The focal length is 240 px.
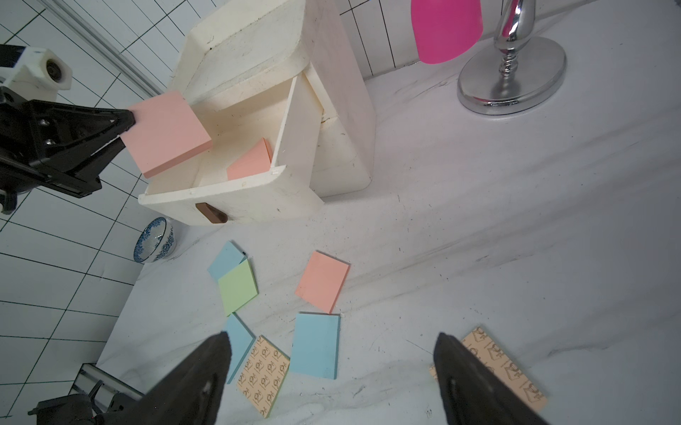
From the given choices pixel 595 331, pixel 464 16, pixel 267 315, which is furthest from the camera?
pixel 267 315

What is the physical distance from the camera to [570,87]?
0.360 m

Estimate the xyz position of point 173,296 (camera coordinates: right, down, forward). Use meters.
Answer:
(-0.362, 0.180, 0.546)

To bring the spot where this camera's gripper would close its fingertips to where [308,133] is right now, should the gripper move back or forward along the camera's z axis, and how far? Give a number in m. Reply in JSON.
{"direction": "forward", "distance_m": 0.200}

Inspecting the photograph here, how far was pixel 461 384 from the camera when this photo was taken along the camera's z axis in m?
0.076

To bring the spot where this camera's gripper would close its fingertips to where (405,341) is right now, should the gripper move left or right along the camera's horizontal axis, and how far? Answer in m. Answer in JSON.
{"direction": "right", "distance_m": 0.095}

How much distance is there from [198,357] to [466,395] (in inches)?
3.41

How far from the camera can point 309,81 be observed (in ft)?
0.953

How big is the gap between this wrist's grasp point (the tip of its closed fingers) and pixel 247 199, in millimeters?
196

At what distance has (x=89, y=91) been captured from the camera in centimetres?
63.2

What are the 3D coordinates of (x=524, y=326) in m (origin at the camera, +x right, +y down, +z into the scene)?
(0.214, 0.117, 0.264)

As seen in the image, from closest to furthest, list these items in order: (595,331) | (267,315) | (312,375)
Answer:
(595,331), (312,375), (267,315)

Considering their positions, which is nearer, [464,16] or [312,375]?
[464,16]

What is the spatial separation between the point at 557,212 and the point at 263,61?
414 mm

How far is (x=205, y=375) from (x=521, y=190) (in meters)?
0.399

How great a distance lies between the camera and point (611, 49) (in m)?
0.359

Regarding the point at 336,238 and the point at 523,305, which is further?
the point at 336,238

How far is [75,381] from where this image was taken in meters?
0.556

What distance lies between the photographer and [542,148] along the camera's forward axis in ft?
1.112

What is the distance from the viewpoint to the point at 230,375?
393mm

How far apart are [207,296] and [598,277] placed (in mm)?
607

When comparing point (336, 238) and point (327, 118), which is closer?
point (327, 118)

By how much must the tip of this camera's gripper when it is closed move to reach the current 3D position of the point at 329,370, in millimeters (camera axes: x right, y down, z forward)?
(-3, 153, 233)

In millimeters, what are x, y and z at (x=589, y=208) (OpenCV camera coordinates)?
(310, -5, 285)

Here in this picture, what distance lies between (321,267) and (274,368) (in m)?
0.158

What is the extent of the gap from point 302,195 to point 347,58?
0.264 metres

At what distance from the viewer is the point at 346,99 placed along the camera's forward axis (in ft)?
1.194
